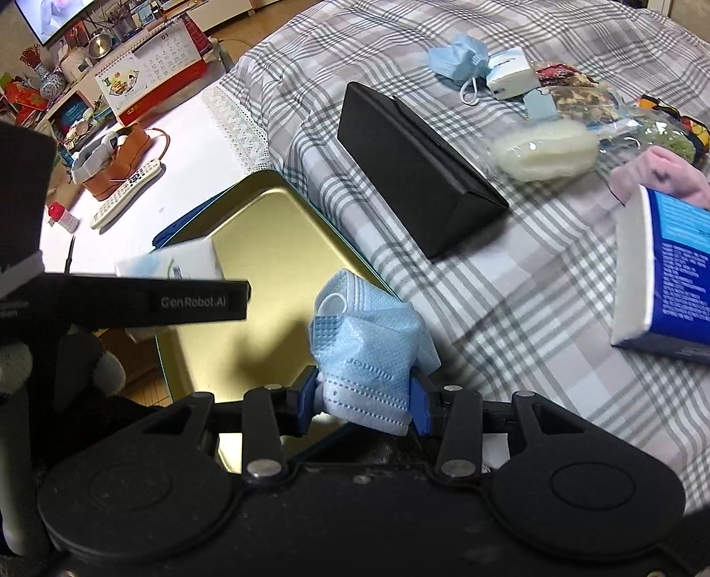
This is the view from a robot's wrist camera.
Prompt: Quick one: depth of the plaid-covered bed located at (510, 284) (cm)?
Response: Around 20.6cm

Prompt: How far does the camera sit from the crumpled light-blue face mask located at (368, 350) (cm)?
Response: Around 12.0cm

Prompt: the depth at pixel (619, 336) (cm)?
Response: Around 16.1cm

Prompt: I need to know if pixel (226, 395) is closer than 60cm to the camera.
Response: Yep

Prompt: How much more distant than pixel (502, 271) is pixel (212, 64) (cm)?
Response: Around 39.2cm

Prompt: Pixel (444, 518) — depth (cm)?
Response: Around 4.4cm

